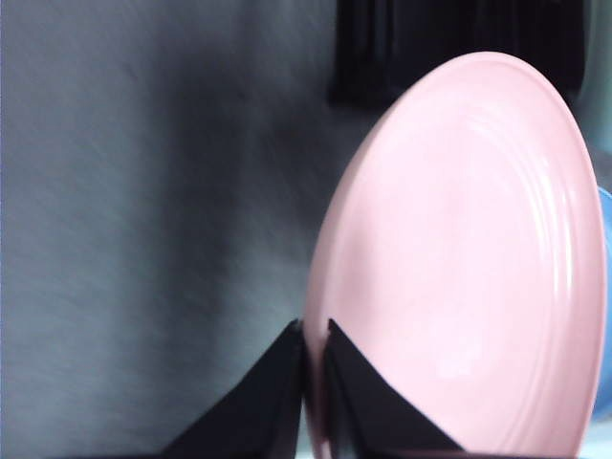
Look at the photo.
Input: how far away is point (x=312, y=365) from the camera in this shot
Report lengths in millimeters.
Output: 105 millimeters
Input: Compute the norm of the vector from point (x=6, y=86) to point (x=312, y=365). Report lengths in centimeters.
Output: 27 centimeters
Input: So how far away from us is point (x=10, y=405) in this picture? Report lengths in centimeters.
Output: 25 centimeters
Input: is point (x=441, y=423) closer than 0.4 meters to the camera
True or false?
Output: true
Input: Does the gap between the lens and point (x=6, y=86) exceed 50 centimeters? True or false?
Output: false
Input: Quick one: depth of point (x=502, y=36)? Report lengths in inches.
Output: 12 inches
